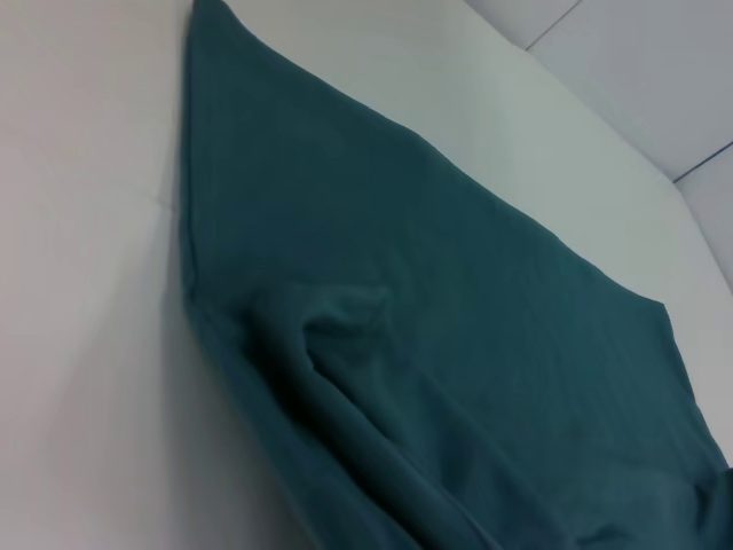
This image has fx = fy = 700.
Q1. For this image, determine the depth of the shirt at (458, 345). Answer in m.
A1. 0.408

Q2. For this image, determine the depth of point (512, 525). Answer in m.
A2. 0.345

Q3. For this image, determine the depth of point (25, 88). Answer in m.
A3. 0.293

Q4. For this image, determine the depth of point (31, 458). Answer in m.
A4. 0.213

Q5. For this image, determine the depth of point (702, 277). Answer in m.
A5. 0.912

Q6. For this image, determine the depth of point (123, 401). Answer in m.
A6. 0.244

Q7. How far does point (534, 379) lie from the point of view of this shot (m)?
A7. 0.445

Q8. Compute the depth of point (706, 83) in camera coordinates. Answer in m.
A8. 0.963

